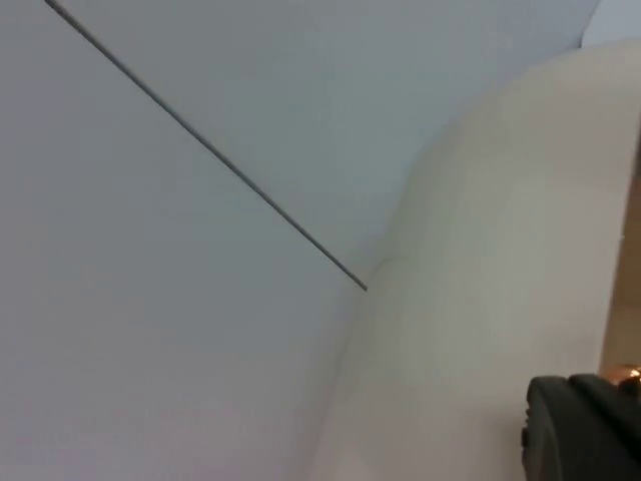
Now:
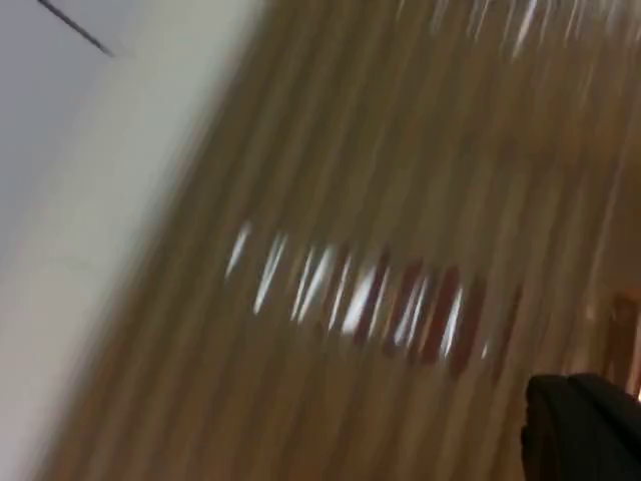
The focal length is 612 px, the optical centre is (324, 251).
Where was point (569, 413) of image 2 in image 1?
on the gripper
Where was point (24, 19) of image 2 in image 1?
[245, 225]
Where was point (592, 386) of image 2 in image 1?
on the gripper
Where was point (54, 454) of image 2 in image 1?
out of view
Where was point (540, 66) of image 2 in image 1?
out of view
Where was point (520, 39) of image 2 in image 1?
out of view
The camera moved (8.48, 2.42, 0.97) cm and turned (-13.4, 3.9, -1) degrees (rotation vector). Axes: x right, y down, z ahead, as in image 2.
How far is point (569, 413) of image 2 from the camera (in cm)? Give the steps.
Match in image 1: it moves with the camera, so can't triangulate
Depth by eye ≈ 10.0 cm
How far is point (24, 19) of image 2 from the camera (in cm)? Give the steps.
Match in image 1: (245, 225)
Lens distortion: small
With the camera's turn undone = (245, 225) rotated by (13.4, -3.9, 1) degrees = (200, 74)
Shift in x = 200 - 24 = 176 px
Pixels from centre = 200 - 324 = -124 px
Depth = (focal length * move right - pixels from centre * move ahead) / shift = (612 * 8.48 - (-124) * 0.97) / 176 = (5189.76 - (-120.28)) / 176 = 5310.04 / 176 = 30.2 cm
